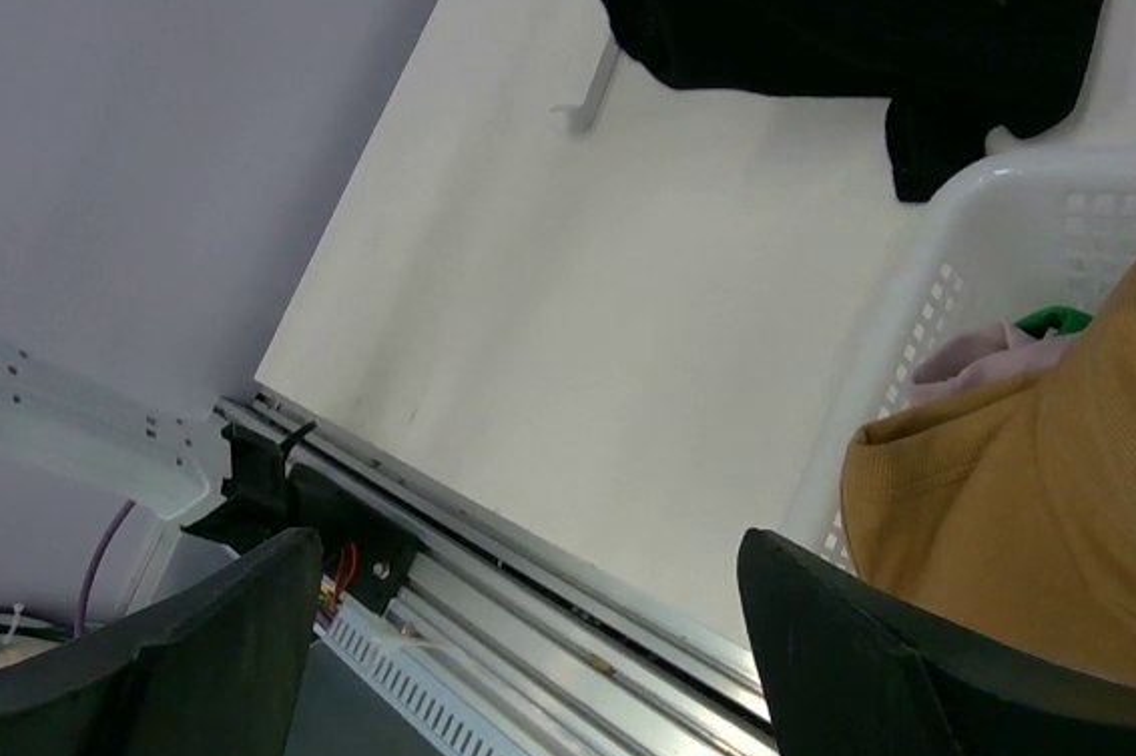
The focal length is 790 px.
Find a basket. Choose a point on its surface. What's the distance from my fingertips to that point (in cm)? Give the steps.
Where the fingertips would meet: pixel (528, 536), depth ~ 14.9 cm
Basket: pixel (1032, 229), depth ~ 34.0 cm
Forward = object depth - fingertip depth = 34.0 - 14.9 = 19.1 cm
Right of the fingertips ~ 21.8 cm
Down from the fingertips ~ -10.9 cm
Total distance = sqrt(forward**2 + right**2 + down**2) = sqrt(19.1**2 + 21.8**2 + (-10.9)**2) = 31.0 cm
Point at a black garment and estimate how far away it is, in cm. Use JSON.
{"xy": [974, 35], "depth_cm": 43.8}
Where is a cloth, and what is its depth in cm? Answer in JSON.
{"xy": [996, 353], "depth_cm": 33.3}
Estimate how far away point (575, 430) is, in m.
0.579
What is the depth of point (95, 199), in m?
0.767
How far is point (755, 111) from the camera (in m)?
0.566
